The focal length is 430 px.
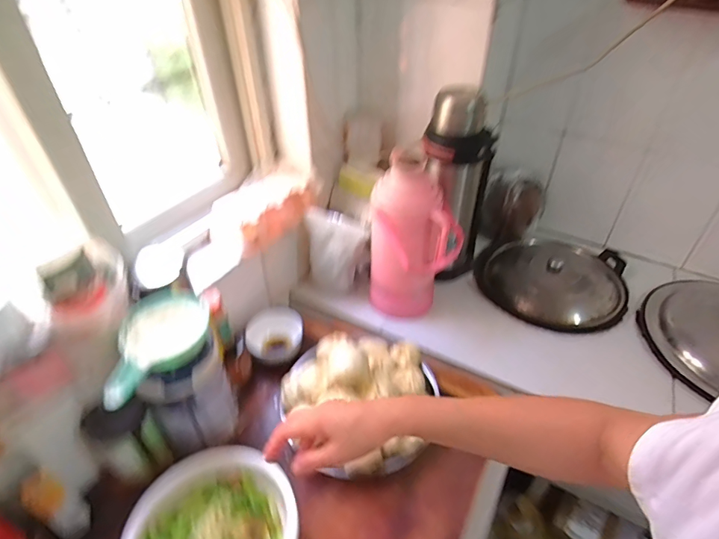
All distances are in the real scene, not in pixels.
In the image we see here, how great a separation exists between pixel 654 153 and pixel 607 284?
0.356 metres

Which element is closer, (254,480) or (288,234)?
(254,480)

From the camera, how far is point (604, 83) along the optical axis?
1011 millimetres

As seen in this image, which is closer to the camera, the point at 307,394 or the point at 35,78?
the point at 35,78

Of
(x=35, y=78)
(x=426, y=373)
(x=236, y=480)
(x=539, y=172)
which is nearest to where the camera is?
(x=35, y=78)

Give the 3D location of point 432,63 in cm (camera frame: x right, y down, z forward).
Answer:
(17.5, -48.3, 99.3)

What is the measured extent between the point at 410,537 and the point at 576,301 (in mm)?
671

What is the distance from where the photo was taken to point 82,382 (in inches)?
25.64

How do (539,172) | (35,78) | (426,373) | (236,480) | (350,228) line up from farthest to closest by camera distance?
1. (539,172)
2. (350,228)
3. (426,373)
4. (236,480)
5. (35,78)

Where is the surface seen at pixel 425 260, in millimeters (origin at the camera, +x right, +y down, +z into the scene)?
(138, -19, 864)

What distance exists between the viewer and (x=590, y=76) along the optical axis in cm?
102.3

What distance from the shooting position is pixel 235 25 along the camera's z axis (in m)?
0.825

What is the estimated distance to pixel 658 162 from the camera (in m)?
1.059

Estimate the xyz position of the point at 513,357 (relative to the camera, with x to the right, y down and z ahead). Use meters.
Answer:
(0.362, 0.207, 0.974)

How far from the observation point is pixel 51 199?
0.654 m

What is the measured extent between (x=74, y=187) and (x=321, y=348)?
47.5 cm

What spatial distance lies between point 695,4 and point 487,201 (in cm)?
56.7

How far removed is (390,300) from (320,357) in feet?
0.724

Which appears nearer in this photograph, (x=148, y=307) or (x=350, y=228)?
(x=148, y=307)

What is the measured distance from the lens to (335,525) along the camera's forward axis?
2.104 feet

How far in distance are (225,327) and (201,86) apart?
1.590 ft

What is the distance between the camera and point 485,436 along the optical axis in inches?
16.00

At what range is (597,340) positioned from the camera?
0.925 metres
